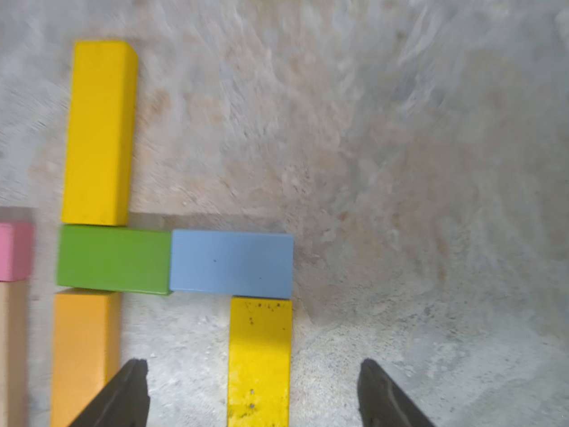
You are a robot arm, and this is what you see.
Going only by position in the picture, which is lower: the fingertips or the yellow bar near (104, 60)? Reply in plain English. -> In the picture, the fingertips appear lower than the yellow bar near (104, 60).
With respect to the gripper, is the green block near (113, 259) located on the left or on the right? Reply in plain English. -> To reach the green block near (113, 259), the hand has to go left.
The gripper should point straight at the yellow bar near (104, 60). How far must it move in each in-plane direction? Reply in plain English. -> In its own frame, the gripper should go toward the yellow bar near (104, 60) by 3.1 inches to the left and 3.1 inches up.
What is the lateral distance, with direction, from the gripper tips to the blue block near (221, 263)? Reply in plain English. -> The TCP must translate sideways to align with the blue block near (221, 263), by 0.6 inches to the left.
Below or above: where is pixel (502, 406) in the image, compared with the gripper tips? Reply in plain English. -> Pixel (502, 406) appears below the gripper tips in the image.
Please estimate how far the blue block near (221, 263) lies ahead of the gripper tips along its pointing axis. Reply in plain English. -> Ignoring sideways offset, the blue block near (221, 263) is ahead of the fingertips along the tool axis by 2.3 inches.
